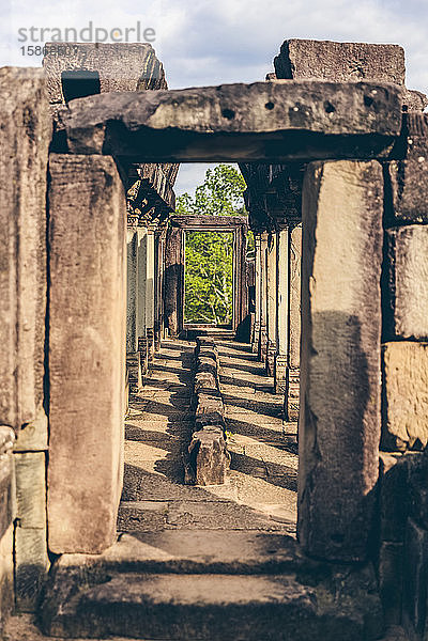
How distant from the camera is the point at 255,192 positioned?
9398mm

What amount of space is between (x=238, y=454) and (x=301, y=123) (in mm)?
3822

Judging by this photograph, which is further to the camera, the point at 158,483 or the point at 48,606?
the point at 158,483

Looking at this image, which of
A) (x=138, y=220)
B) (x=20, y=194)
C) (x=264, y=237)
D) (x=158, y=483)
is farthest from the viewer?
(x=264, y=237)

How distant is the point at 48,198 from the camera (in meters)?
3.34

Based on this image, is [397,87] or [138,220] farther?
[138,220]

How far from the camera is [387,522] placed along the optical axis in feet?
11.1

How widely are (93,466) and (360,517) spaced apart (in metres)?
1.54

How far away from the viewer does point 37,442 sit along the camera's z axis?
3355mm

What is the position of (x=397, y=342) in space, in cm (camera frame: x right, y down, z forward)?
(105, 13, 345)

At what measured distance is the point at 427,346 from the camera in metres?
3.44

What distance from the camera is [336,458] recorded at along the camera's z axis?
134 inches

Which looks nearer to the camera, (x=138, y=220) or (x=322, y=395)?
(x=322, y=395)

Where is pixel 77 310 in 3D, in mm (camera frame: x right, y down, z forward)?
(-761, -57, 3352)

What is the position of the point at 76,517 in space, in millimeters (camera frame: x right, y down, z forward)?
(-780, 1120, 3410)

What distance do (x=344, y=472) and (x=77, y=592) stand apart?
1603 millimetres

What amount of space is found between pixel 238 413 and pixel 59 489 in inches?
187

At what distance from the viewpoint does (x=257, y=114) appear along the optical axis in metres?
3.33

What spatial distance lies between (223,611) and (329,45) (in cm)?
421

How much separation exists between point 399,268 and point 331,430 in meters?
0.99

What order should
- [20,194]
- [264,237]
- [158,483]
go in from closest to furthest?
[20,194], [158,483], [264,237]

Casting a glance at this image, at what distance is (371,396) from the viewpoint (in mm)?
3385

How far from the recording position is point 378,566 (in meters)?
3.39
